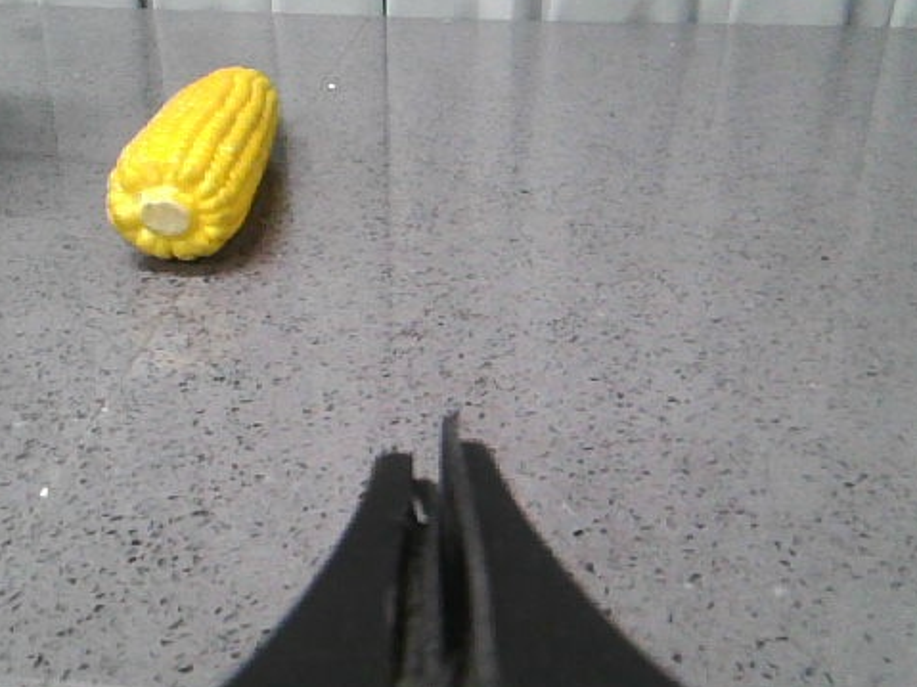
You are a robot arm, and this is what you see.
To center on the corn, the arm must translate left.
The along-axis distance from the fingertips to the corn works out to 22.5 centimetres.
